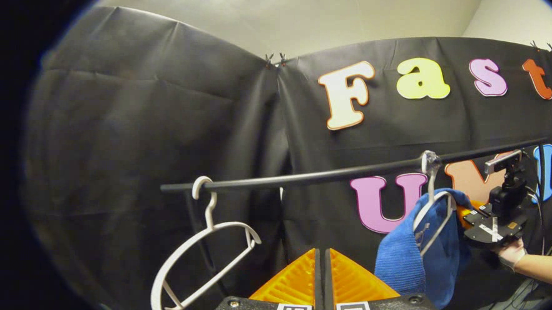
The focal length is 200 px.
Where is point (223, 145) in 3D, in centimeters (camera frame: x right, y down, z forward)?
(-18.1, -3.7, 66.4)

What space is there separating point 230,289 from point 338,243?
1.685 ft

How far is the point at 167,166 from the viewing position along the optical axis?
0.496 m

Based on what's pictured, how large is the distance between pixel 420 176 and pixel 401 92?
1.241 ft

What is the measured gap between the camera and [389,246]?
17.3 cm

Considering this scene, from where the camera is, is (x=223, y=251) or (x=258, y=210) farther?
(x=258, y=210)

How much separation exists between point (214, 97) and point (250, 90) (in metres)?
0.199

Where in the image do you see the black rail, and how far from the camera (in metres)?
[351, 172], 0.242 metres

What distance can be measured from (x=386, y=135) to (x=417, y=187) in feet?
0.837

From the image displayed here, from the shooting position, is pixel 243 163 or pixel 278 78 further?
pixel 278 78

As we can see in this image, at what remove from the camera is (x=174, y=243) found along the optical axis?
0.460 metres

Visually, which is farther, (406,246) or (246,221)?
(246,221)

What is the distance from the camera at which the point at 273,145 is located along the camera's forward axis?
0.848 metres

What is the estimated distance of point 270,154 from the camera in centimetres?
83.1

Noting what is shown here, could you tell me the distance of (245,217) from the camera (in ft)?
2.229

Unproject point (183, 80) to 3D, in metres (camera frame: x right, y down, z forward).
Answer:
(-0.312, -0.263, 0.556)

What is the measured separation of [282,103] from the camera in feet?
3.033

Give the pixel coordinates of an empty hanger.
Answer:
(203, 260)

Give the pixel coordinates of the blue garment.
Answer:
[420, 249]

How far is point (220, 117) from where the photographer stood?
672 millimetres
